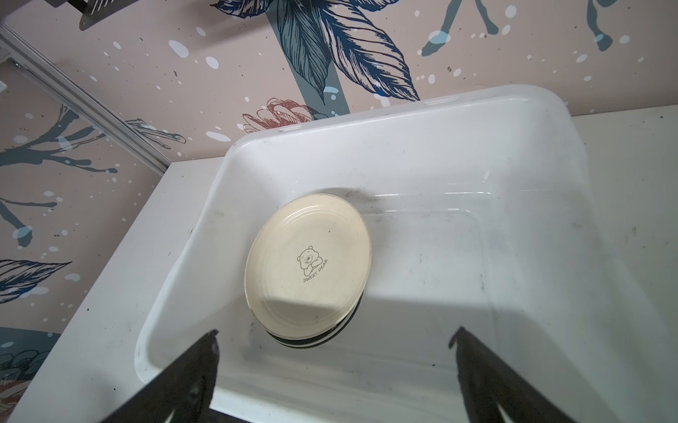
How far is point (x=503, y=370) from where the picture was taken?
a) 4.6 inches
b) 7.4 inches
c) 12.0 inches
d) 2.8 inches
d
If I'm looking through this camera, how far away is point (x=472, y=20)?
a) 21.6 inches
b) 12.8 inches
b
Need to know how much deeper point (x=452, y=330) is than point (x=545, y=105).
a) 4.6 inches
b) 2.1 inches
b
